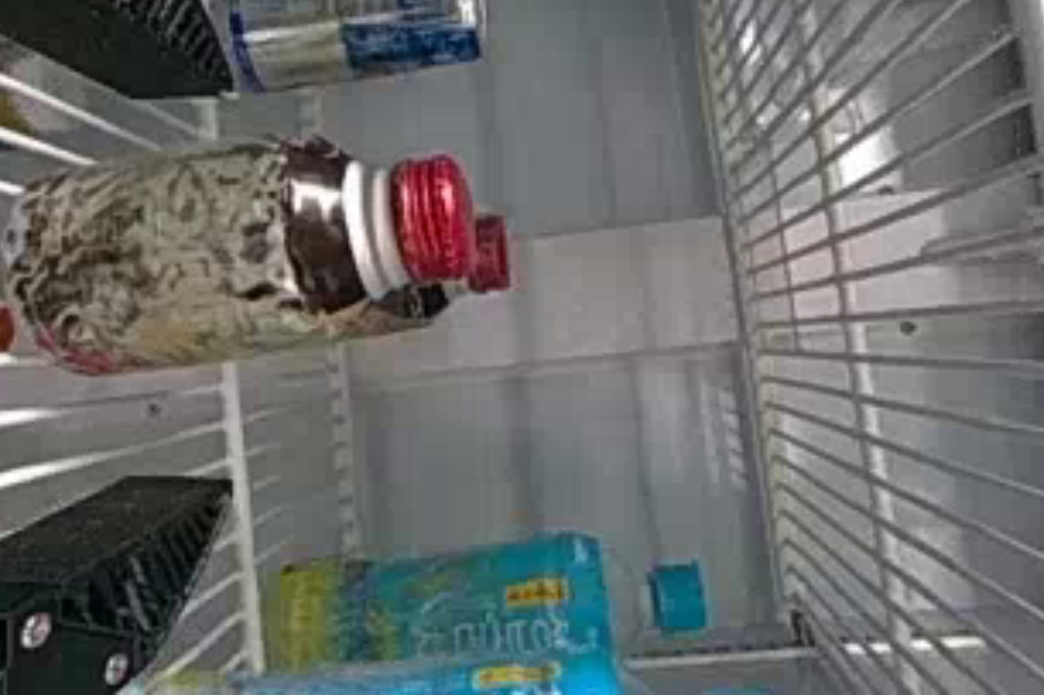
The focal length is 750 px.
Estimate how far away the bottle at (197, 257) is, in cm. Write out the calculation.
True size ≈ 13.2 cm
Endpoints: (7, 286), (471, 217)
Size in the image = √((471 − 7)² + (286 − 217)²) = 469 px
Depth = focal length × true size ÷ size in the image = 750 × 13.2 ÷ 469 = 21.1 cm
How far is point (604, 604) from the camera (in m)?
0.34
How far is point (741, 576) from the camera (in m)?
0.49
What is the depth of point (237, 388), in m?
0.35
